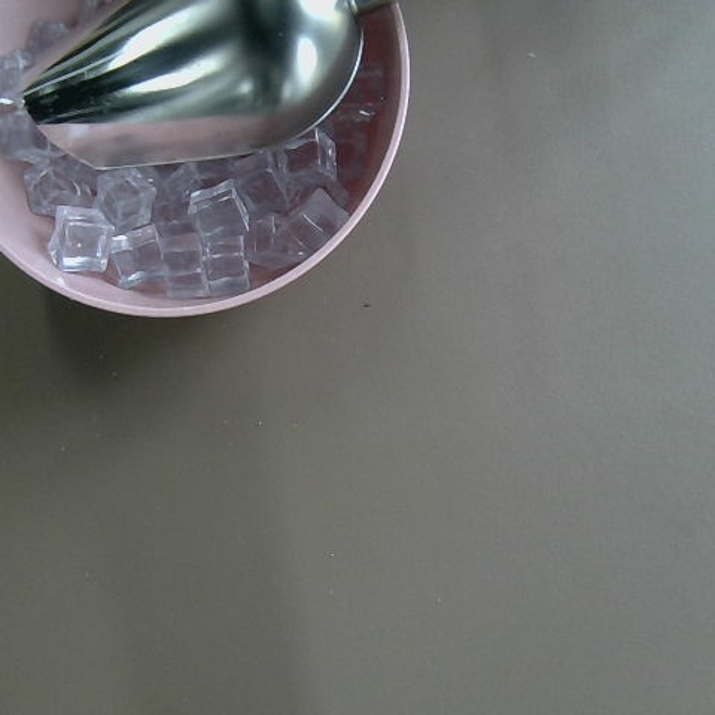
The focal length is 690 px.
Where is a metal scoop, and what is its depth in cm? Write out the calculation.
Pixel: (166, 81)
Endpoints: (26, 84), (349, 84)
Apparent span = 349 - 26 = 323 px
Real span: about 13.9 cm
Distance = focal length * real span / apparent span = 690 * 13.9 / 323 = 29.7 cm
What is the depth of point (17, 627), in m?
0.366
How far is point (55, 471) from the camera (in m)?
0.371
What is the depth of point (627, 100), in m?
0.367
